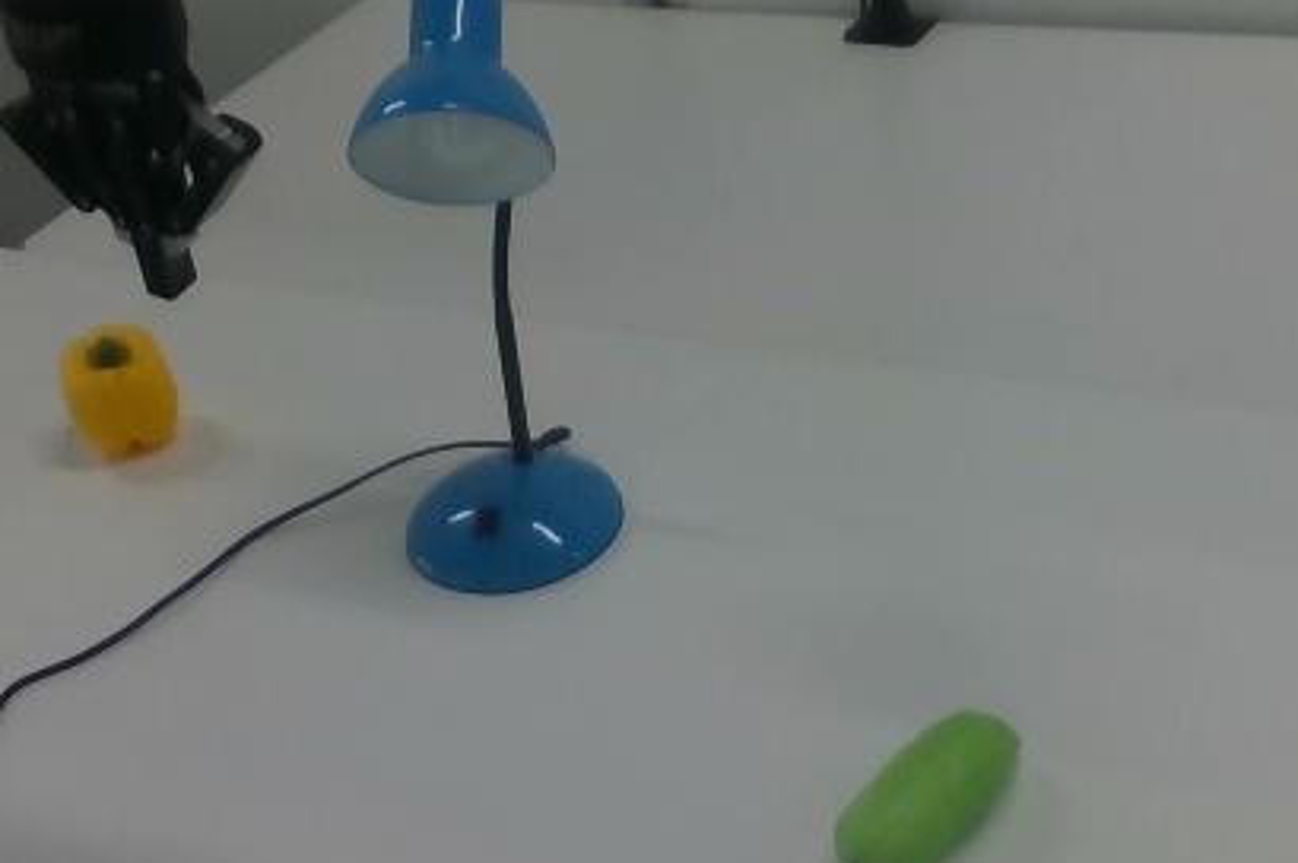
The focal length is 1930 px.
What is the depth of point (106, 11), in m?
0.79
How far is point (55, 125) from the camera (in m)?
0.87
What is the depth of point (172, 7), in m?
0.81
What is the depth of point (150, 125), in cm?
83.3
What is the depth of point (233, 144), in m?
0.83
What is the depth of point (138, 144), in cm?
83.8
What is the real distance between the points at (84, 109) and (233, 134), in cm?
6.8
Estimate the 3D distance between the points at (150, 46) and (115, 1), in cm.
2.6
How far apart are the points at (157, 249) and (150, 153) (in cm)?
5.5
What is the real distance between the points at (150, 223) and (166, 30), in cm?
10.0
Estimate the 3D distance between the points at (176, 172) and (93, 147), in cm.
3.9
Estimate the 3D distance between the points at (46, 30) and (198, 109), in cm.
7.3
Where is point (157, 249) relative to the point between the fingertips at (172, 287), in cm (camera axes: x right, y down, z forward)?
0.0, -1.5, -2.8
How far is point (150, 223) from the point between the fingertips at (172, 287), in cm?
4.8
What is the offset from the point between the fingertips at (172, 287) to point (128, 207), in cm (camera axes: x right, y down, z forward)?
-1.0, -3.3, -3.9
